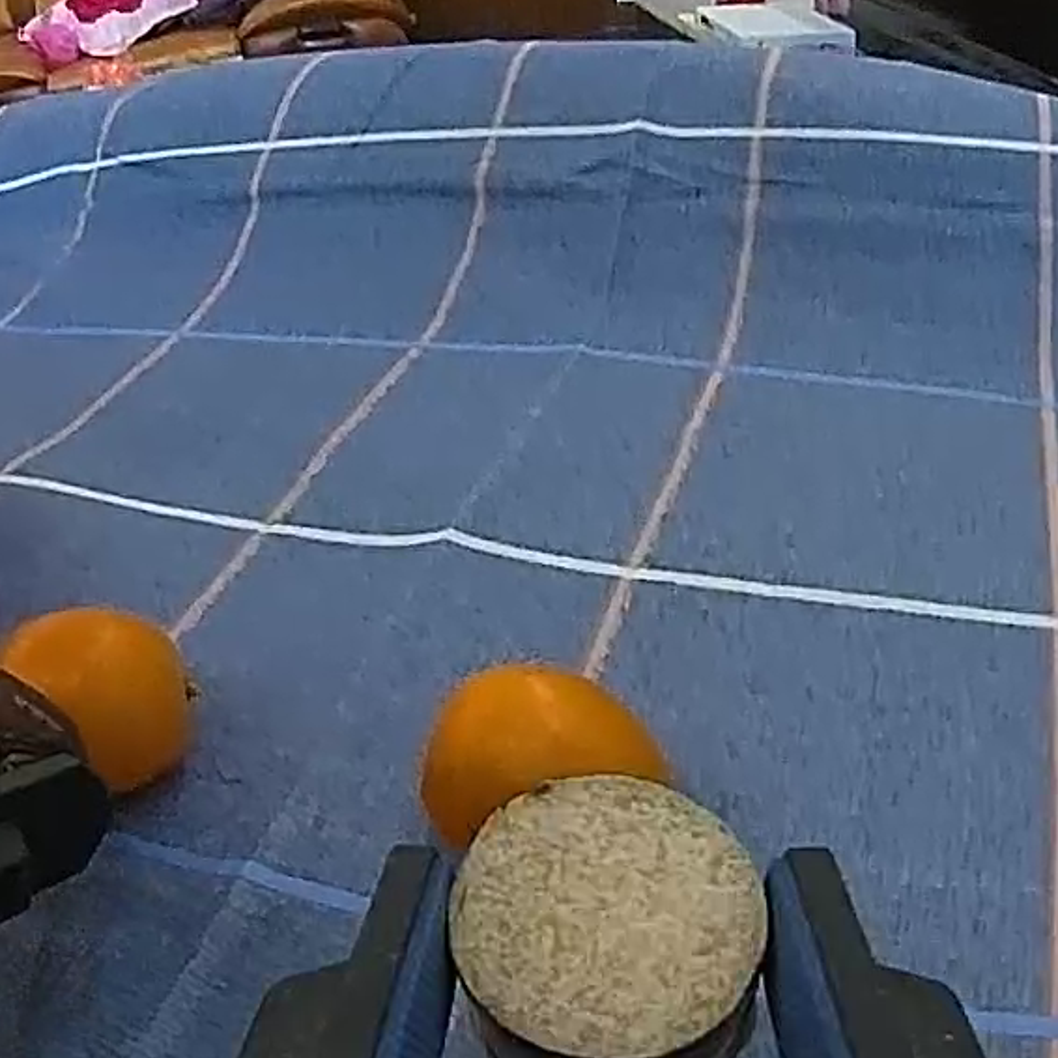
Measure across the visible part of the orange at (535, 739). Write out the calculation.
True size ≈ 3.4 cm
Endpoints: (421, 775), (628, 710)
Size in pixels = √((628 - 421)² + (775 - 710)²) = 217 px
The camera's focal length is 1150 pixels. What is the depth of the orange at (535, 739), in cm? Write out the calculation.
Distance = focal length · true size / size in pixels = 1150 · 3.4 / 217 = 18.0 cm
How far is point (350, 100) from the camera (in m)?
0.385
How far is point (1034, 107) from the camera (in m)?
0.316
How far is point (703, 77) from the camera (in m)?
0.350
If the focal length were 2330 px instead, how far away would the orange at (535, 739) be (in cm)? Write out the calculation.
Distance = focal length · true size / size in pixels = 2330 · 3.4 / 217 = 36.5 cm
